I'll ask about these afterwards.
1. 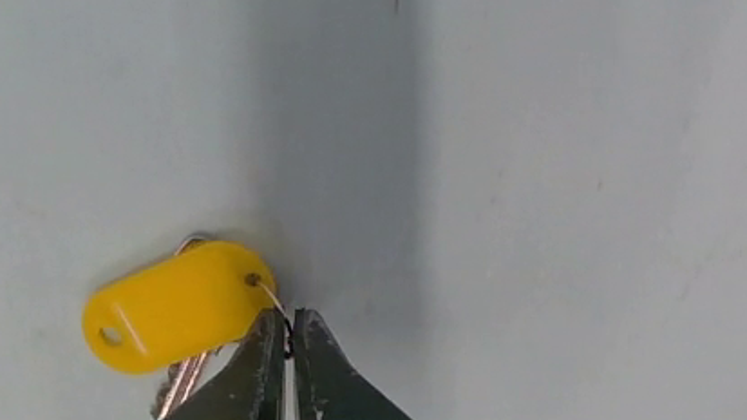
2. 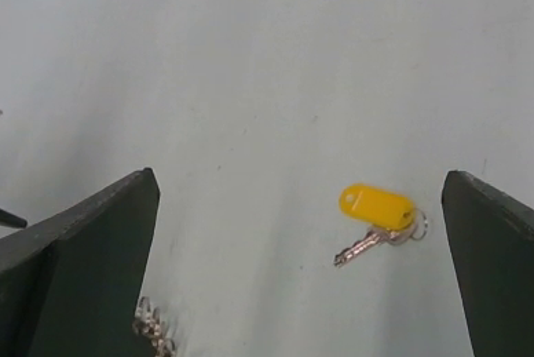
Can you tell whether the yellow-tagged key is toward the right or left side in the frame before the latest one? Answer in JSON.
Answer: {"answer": "left"}
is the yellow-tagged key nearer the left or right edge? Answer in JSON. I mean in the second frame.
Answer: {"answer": "right"}
